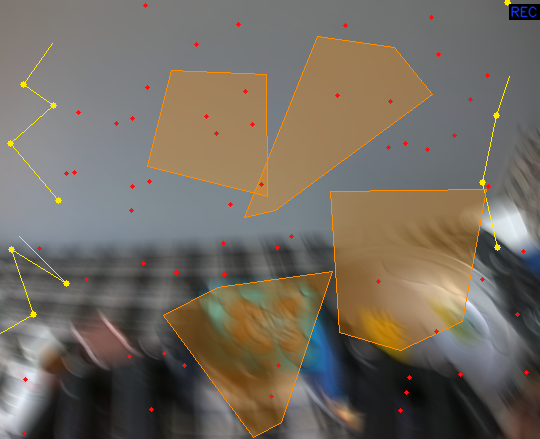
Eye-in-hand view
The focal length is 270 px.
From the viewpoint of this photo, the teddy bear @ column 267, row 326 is 9.4 centimeters away.
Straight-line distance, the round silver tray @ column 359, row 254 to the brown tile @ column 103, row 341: 33.2 centimeters.
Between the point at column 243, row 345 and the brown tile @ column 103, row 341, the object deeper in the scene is the brown tile @ column 103, row 341.
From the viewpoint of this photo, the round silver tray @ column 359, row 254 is 35.4 centimeters away.
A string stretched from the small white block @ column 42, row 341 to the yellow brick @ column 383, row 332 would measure 33.3 centimeters.
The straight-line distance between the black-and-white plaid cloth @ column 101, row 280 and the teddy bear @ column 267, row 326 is 33.3 centimeters.
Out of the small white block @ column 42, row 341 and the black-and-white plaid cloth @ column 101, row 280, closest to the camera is the small white block.
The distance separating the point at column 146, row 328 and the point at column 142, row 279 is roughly 9.6 centimeters.
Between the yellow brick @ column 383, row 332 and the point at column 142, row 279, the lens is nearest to the yellow brick @ column 383, row 332.
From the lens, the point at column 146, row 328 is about 25.7 centimeters away.
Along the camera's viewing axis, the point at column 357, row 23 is 31.8 centimeters out.
